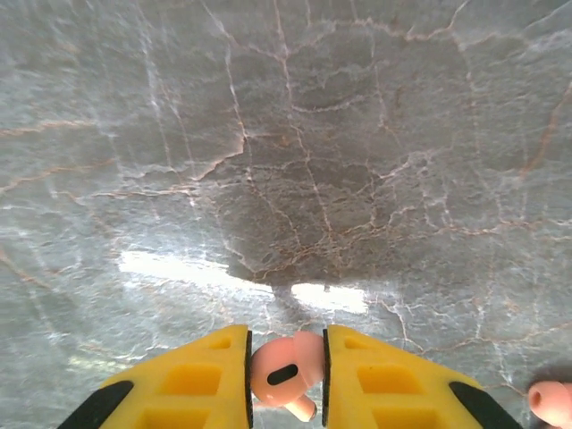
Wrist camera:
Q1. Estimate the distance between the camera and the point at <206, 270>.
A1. 4.3 in

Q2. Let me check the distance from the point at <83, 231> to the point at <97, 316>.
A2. 1.3 in

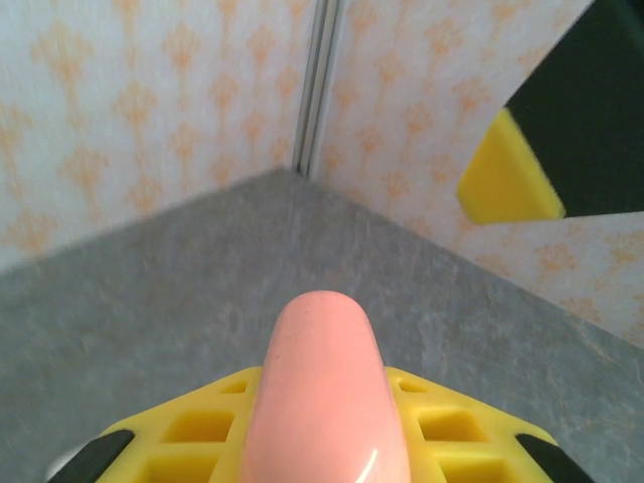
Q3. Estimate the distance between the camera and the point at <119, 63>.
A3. 17.3 in

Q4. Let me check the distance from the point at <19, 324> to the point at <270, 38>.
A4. 19.6 in

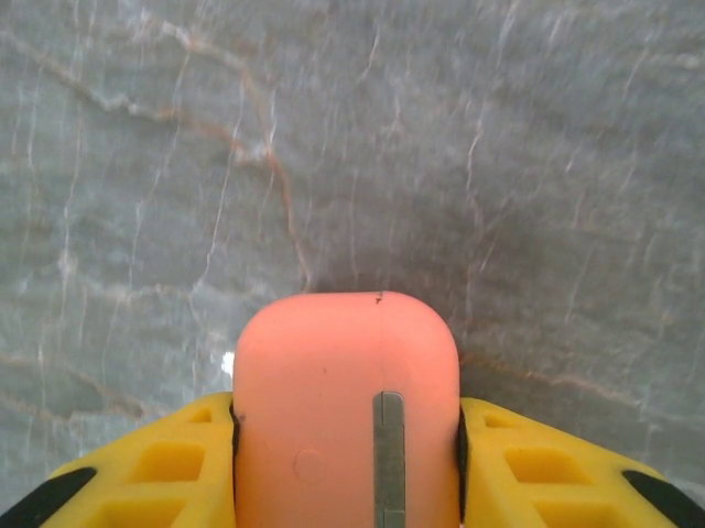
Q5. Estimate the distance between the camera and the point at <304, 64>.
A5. 3.9 in

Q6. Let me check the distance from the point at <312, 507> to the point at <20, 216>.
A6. 4.6 in

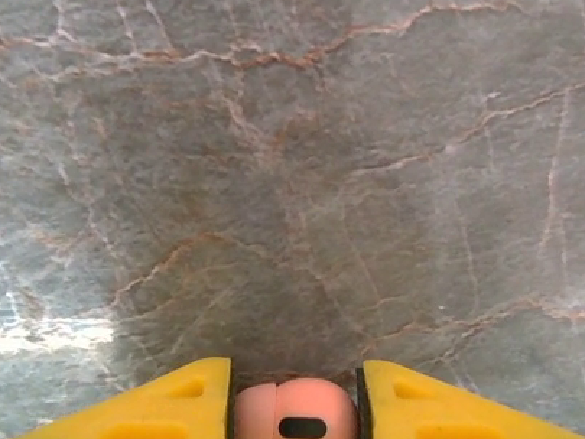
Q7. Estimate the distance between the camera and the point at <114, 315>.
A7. 3.6 in

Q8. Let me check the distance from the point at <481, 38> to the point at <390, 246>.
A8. 1.4 in

